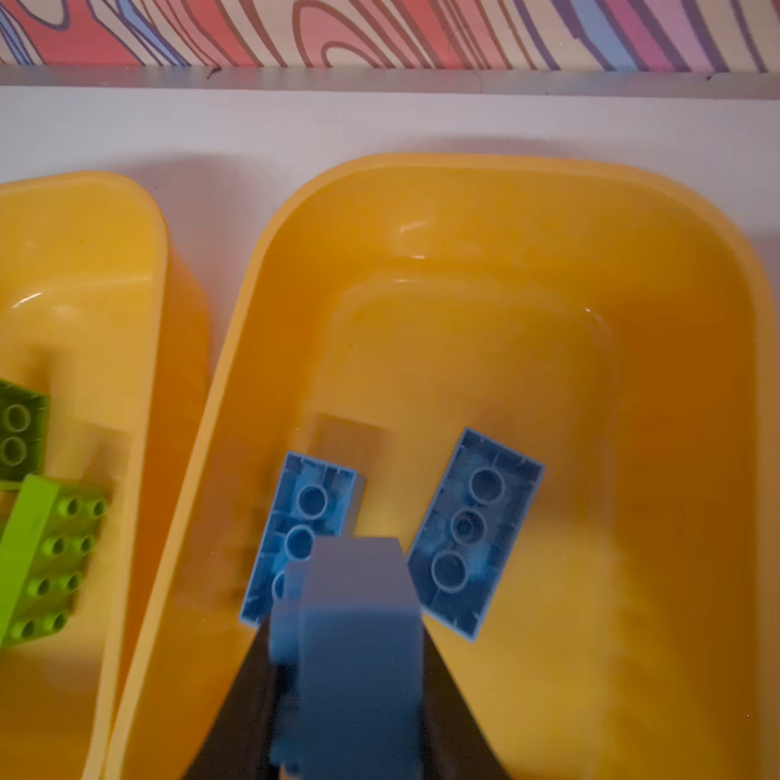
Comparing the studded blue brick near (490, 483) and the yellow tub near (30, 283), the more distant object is the yellow tub.
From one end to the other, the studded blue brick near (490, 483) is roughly 63 millimetres.
